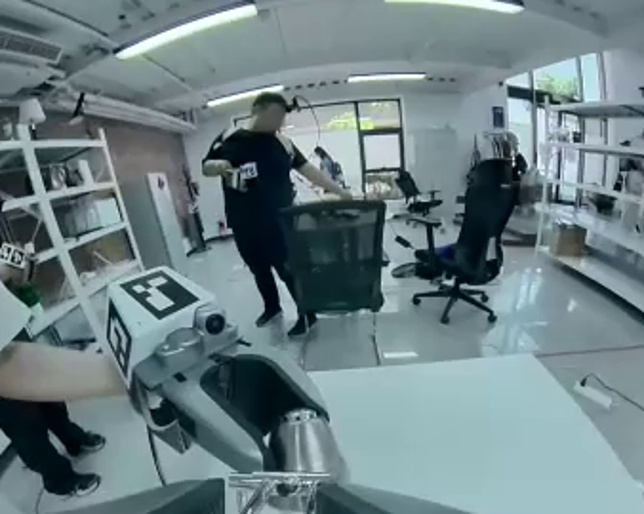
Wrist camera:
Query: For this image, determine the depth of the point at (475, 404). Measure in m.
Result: Roughly 0.398 m from the viewpoint.
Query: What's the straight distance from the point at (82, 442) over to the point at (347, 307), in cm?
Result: approx 159.7 cm
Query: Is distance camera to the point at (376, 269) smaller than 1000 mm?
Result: no
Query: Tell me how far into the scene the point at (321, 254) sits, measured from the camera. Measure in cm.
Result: Roughly 140.0 cm from the viewpoint.
